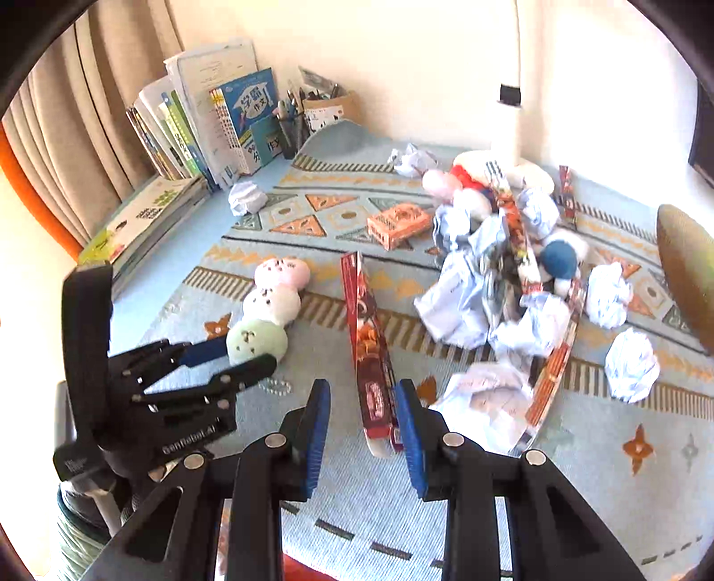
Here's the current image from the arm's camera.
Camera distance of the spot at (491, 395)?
12.5 cm
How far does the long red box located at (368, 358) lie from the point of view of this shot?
18.1 cm
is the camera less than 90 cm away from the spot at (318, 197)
yes
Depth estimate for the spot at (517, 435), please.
11.5 cm
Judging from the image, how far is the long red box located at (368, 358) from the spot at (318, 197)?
27.3 cm
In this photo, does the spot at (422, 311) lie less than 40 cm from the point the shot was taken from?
yes
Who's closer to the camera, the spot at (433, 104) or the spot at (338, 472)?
the spot at (338, 472)
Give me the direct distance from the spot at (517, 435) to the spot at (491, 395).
2.6 cm
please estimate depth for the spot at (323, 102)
35.1 cm
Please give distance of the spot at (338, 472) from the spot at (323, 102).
49.7 cm
